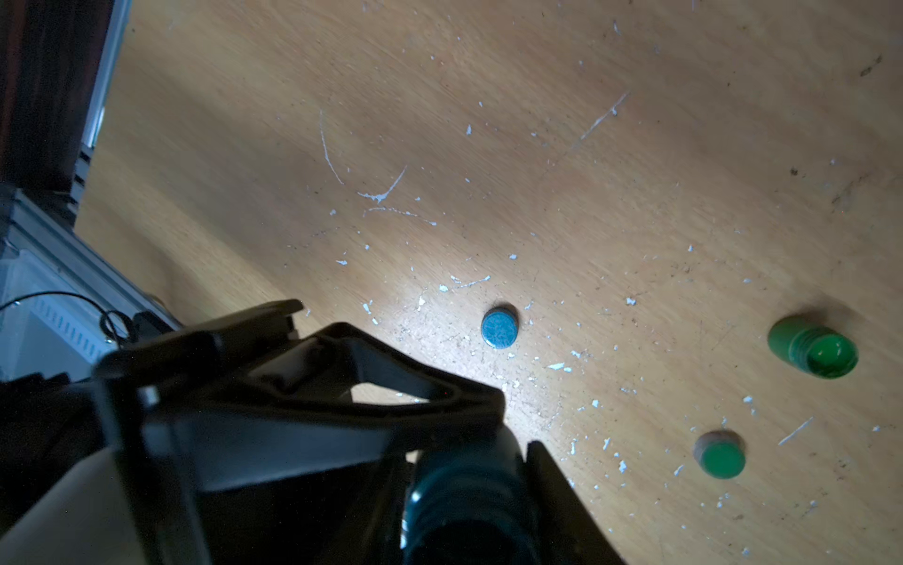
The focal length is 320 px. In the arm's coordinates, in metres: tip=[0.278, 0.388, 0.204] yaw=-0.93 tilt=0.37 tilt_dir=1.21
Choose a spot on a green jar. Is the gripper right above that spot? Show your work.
Green jar: pixel (807, 344)
Going straight down, the gripper lands at: (459, 460)
Error right in the image ≈ 0.209 m
Error up in the image ≈ -0.006 m (measured parallel to the ground, though from here the point appears above the landing spot)
Image right, in the arm's axes = (cos(yaw), sin(yaw)) = (cos(-0.93), sin(-0.93)) = (0.598, -0.802)
Image up, in the arm's axes = (-sin(yaw), cos(yaw)) = (0.802, 0.598)
Move = error right * image right + error up * image up = 0.209 * (0.598, -0.802) + (-0.006) * (0.802, 0.598) = (0.120, -0.171) m
Goal = tip + move = (0.278, 0.388) + (0.120, -0.171) = (0.398, 0.217) m
Distance to move = sqrt(0.120^2 + (-0.171)^2) = 0.209 m
Lined up (within 0.02 m)? 0.209 >= 0.02, so no
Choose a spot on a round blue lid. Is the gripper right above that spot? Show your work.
Round blue lid: pixel (500, 322)
Going straight down, the gripper lands at: (459, 460)
Error right in the image ≈ -0.002 m
Error up in the image ≈ -0.011 m (measured parallel to the ground, though from here the point appears above the landing spot)
Image right, in the arm's axes = (cos(yaw), sin(yaw)) = (cos(-0.93), sin(-0.93)) = (0.598, -0.802)
Image up, in the arm's axes = (-sin(yaw), cos(yaw)) = (0.802, 0.598)
Move = error right * image right + error up * image up = -0.002 * (0.598, -0.802) + (-0.011) * (0.802, 0.598) = (-0.010, -0.005) m
Goal = tip + move = (0.278, 0.388) + (-0.010, -0.005) = (0.268, 0.383) m
Distance to move = sqrt((-0.010)^2 + (-0.005)^2) = 0.011 m
Lined up (within 0.02 m)? 0.011 < 0.02, so yes
